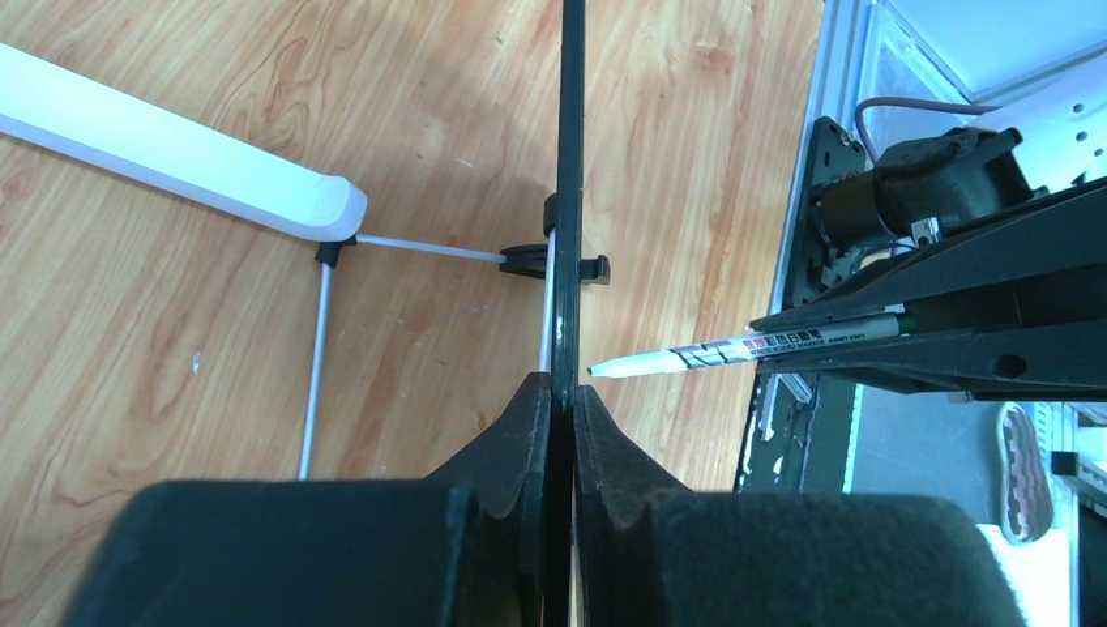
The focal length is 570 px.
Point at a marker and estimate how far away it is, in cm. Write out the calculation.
Position in the image: (763, 345)
Endpoints: (590, 374), (913, 320)
Size in pixels = sqrt((913 - 590)^2 + (374 - 320)^2) = 327 px
Physical size ≈ 12.6 cm
Depth = focal length * physical size / size in pixels = 570 * 12.6 / 327 = 22.0 cm
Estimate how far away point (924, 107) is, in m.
0.603
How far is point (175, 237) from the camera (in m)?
0.261
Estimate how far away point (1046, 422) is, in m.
0.700
